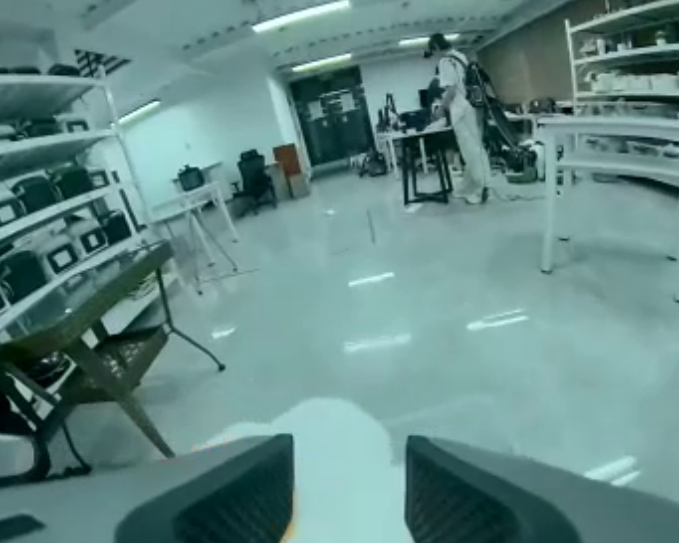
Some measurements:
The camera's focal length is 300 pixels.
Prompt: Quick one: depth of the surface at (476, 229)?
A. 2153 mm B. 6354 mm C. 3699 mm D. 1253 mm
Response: A

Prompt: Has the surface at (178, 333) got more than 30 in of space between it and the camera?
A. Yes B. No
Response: A

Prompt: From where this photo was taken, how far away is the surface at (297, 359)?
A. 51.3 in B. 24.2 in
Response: A

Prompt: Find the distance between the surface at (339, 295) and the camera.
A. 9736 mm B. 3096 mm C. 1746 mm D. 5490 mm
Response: C

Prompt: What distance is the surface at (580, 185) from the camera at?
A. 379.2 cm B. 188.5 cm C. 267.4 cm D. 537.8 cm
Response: C

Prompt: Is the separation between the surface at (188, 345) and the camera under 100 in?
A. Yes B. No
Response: A

